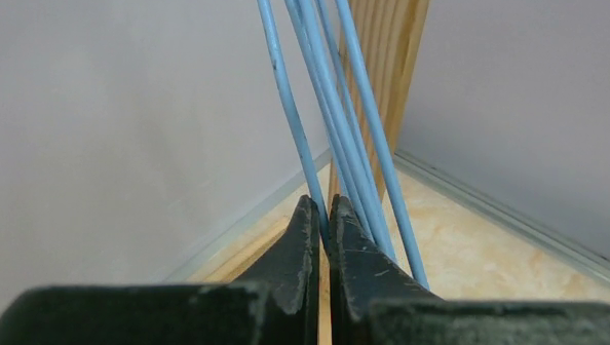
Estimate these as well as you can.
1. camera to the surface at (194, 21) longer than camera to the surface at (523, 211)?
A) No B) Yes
A
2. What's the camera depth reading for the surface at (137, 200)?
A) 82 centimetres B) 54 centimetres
B
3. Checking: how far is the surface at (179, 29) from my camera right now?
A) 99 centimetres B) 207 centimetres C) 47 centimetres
C
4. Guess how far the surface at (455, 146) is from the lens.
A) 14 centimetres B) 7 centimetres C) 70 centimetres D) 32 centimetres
C
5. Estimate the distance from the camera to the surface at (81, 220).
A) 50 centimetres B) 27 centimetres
A
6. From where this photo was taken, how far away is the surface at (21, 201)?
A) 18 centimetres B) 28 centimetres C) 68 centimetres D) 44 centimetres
D
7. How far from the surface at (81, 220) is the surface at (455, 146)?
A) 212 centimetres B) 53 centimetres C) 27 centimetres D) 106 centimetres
B
